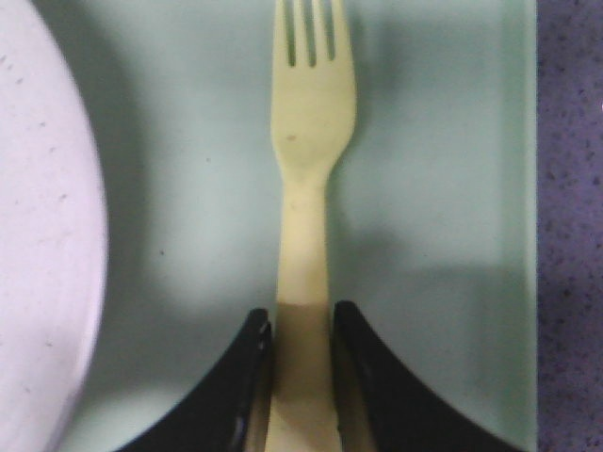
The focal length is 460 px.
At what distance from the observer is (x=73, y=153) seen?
12.1 cm

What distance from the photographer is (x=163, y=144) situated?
0.14 m

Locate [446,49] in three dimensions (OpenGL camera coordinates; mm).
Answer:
(44, 50, -141)

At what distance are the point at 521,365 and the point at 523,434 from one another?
1.9cm

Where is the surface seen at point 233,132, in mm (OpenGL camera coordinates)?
(-19, 24, -137)

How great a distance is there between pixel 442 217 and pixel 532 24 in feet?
0.20

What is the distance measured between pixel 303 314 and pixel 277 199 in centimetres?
3.9

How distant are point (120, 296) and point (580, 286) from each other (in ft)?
0.45

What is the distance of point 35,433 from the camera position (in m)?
0.12

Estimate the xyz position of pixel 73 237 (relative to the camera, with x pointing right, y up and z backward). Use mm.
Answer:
(-61, -6, -126)

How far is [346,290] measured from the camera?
5.38 inches

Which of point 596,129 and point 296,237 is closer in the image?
point 296,237

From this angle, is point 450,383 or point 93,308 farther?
point 450,383

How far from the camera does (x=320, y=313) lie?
4.42 inches

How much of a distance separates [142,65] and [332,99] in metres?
0.06

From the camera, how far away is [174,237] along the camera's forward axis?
135 mm

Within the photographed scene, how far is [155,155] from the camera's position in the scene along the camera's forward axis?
0.14 meters

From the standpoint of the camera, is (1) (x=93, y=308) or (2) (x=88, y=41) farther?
(2) (x=88, y=41)

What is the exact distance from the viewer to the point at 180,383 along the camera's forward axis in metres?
0.13

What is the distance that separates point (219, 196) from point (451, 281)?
0.240ft

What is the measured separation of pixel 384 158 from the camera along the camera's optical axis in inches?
5.46
